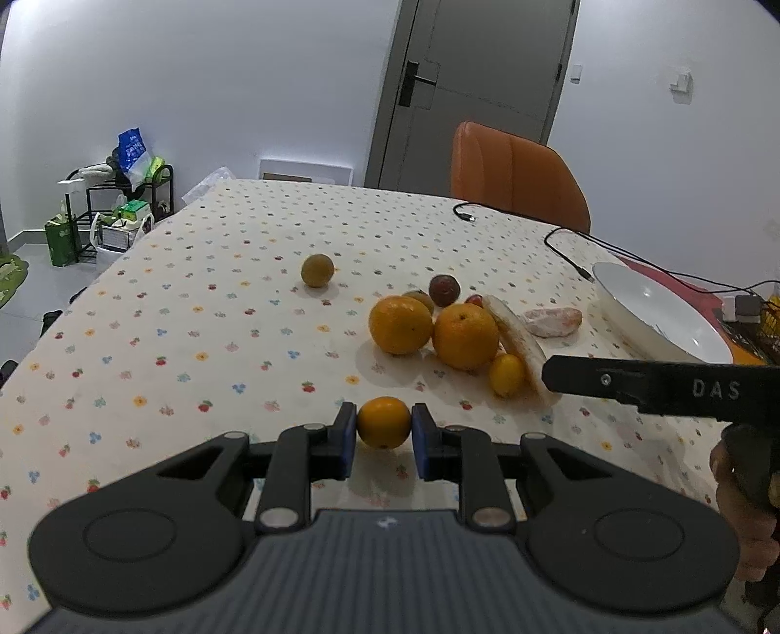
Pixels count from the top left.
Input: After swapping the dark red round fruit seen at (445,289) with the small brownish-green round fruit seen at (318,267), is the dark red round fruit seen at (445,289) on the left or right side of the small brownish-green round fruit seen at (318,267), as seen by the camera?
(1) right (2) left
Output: (2) left
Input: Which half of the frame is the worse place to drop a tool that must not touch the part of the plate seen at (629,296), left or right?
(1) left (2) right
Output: (2) right
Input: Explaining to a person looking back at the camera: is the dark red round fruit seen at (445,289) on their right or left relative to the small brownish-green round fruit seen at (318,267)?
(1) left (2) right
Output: (1) left
